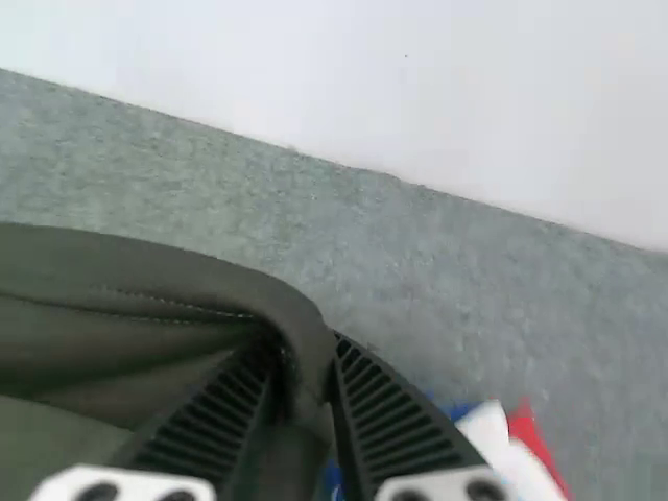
[INFO] point (75,213) depth estimate (m): 0.371
[INFO] farther object (point (268,186) | point (185,445)): point (268,186)
[INFO] range to point (456,68) (m): 0.412
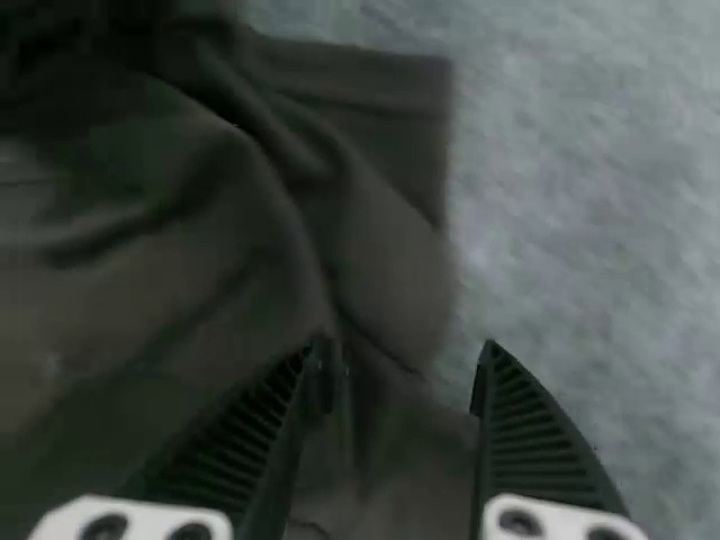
[INFO] point (72,282) depth estimate (m): 0.139
[INFO] farther object (point (68,260) | point (645,84)): point (645,84)
[INFO] range to point (125,497) (m): 0.076
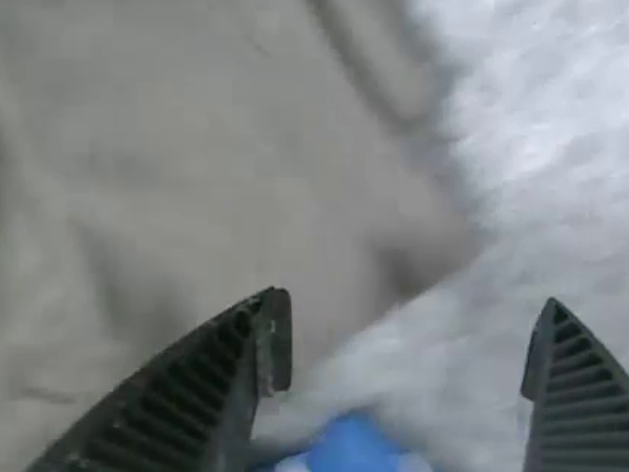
[INFO] point (497,194) depth estimate (m): 0.157
[INFO] farther object (point (583,0) | point (2,167)): point (2,167)
[INFO] range to point (130,359) (m): 0.186
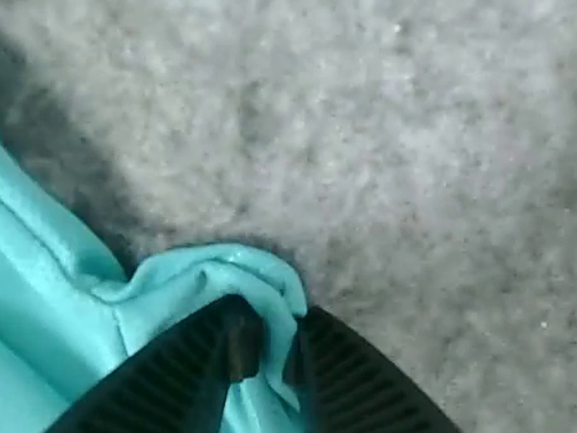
[INFO] point (307,168) depth estimate (m): 0.108
[INFO] range to point (463,315) (m): 0.121
